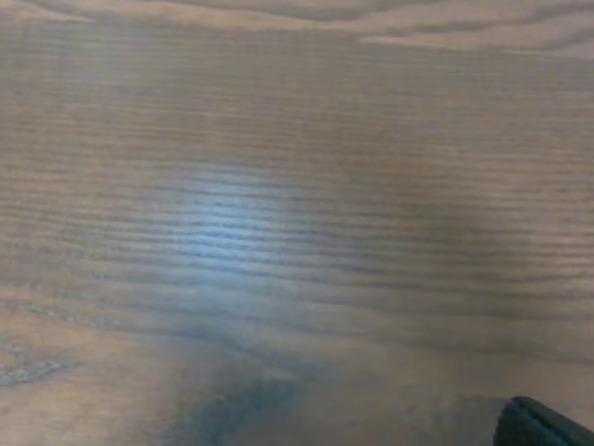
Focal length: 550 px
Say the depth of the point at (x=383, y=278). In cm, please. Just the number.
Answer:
21.7
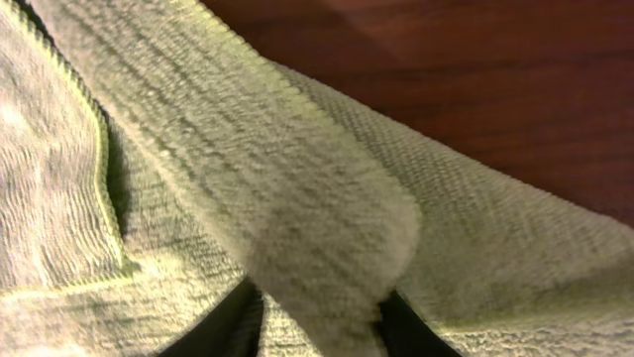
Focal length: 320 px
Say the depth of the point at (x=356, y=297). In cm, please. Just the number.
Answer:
8.3
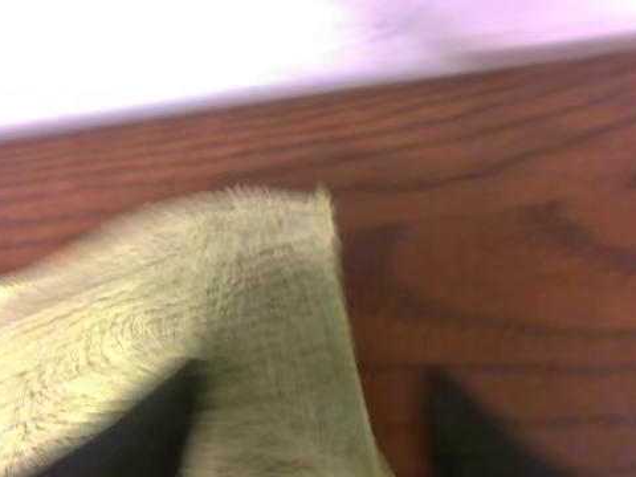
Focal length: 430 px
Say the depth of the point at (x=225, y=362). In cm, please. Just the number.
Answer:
14.7
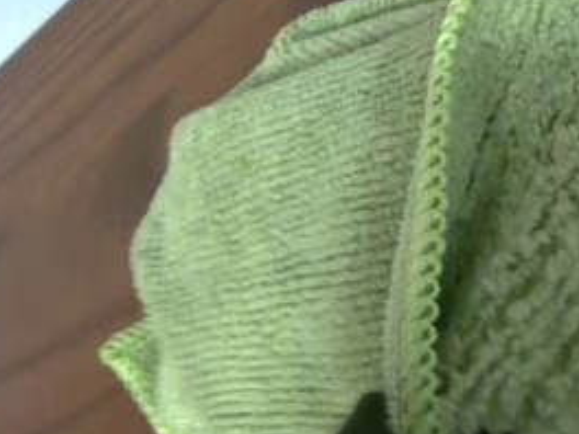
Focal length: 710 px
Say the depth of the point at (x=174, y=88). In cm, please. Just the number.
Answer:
20.0
